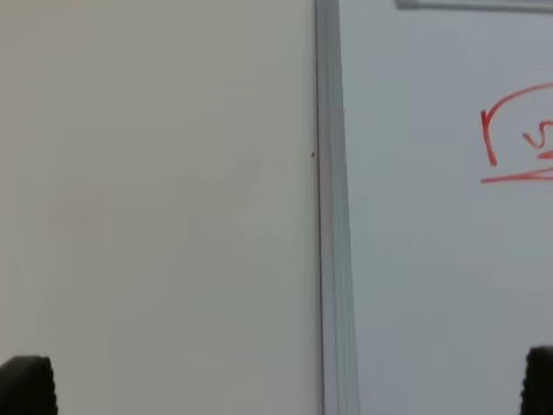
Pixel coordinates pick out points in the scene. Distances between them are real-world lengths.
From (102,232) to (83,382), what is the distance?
92 millimetres

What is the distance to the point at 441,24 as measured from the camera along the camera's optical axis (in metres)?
0.542

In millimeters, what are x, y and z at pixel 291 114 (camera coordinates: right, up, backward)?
(10, 63, -483)

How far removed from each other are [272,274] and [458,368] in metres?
0.111

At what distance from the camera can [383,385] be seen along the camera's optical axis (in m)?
0.366

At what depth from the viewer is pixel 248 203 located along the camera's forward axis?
0.435 metres

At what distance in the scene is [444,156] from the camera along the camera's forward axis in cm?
46.4

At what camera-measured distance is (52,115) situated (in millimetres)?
471

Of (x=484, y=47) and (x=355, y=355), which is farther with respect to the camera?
(x=484, y=47)

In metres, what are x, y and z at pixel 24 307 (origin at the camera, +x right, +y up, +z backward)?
(-0.136, -0.054, -0.385)

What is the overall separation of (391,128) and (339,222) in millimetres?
88

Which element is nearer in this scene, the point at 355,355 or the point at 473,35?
the point at 355,355

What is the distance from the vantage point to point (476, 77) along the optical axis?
51.1 centimetres

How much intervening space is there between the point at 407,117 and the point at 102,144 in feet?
0.668

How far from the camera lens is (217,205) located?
43.3 cm

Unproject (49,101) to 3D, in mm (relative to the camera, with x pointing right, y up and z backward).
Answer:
(-153, 72, -479)

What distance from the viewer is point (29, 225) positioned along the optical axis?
0.417 m

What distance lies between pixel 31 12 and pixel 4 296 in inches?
9.65

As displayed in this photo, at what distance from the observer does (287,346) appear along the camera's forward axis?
0.379 meters

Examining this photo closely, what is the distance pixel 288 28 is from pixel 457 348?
0.897 feet
